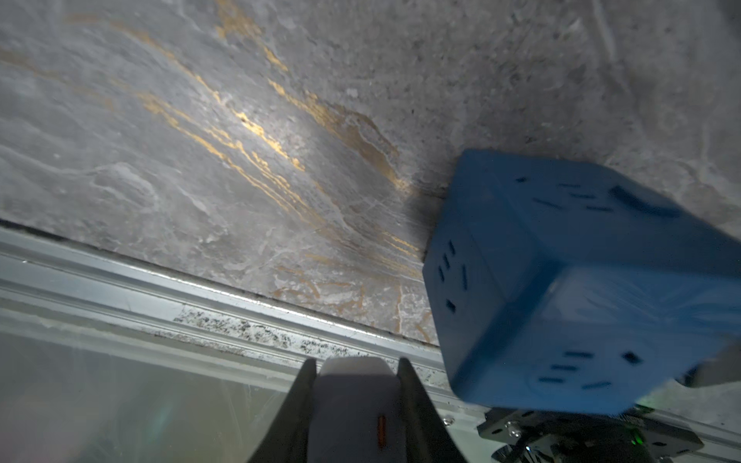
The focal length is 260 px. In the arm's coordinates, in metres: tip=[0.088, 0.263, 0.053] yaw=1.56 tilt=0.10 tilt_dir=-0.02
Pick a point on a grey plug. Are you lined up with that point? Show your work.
Grey plug: at (354, 401)
Spot straight below the gripper: (362, 375)
Offset right in the picture ≈ -0.002 m
Offset up in the picture ≈ 0.011 m, ignoring height (the point only appears below the landing spot because of the viewpoint)
Picture right, in the arm's axes = (cos(yaw), sin(yaw)) = (cos(1.56), sin(1.56)) = (0.011, 1.000)
Picture up, in the arm's axes = (-sin(yaw), cos(yaw)) = (-1.000, 0.011)
Move = offset right × picture right + offset up × picture up = -0.002 × (0.011, 1.000) + 0.011 × (-1.000, 0.011) = (-0.011, -0.002) m
Target = tip + move = (0.088, 0.263) + (-0.011, -0.002) = (0.077, 0.261) m
Length of the move = √((-0.011)² + (-0.002)²) = 0.011 m
Lined up (within 0.02 m)? 0.011 < 0.02, so yes
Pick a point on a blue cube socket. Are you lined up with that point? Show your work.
Blue cube socket: at (581, 280)
Spot straight below the gripper: (362, 375)
Offset right in the picture ≈ 0.045 m
Offset up in the picture ≈ 0.055 m
Picture right, in the arm's axes = (cos(yaw), sin(yaw)) = (cos(1.56), sin(1.56)) = (0.011, 1.000)
Picture up, in the arm's axes = (-sin(yaw), cos(yaw)) = (-1.000, 0.011)
Move = offset right × picture right + offset up × picture up = 0.045 × (0.011, 1.000) + 0.055 × (-1.000, 0.011) = (-0.055, 0.046) m
Target = tip + move = (0.088, 0.263) + (-0.055, 0.046) = (0.033, 0.309) m
Length of the move = √((-0.055)² + 0.046²) = 0.072 m
Lined up (within 0.02 m)? 0.072 ≥ 0.02, so no
